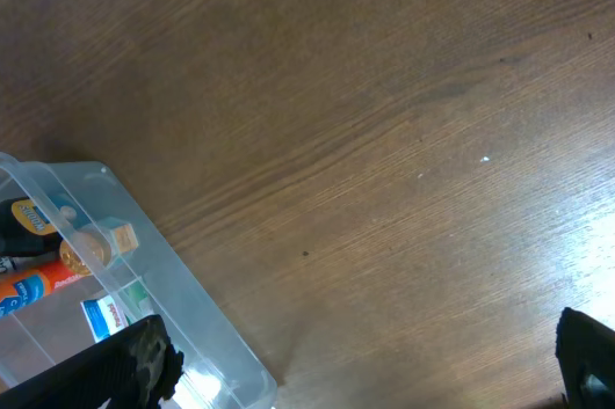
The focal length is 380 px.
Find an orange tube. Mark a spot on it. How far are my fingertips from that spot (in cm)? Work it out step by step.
Where the fingertips would meet: pixel (347, 337), depth ≈ 9.5 cm
Orange tube: pixel (30, 285), depth ≈ 30.0 cm
Forward = object depth - fingertip depth = 30.0 - 9.5 = 20.5 cm
Right of the fingertips ≈ -25.5 cm
Down from the fingertips ≈ 3.5 cm
Distance = √(forward² + right² + down²) = √(20.5² + (-25.5)² + 3.5²) = 32.9 cm
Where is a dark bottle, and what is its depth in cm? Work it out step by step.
Position in the image: (20, 234)
Edges: (19, 198), (21, 256)
Size in pixels = √((21 - 19)² + (256 - 198)²) = 58 px
Physical size ≈ 4.8 cm
Depth = focal length × physical size / size in pixels = 380 × 4.8 / 58 = 31.4 cm
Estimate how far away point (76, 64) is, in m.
0.345
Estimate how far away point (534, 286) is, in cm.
34.1
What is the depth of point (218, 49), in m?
0.329
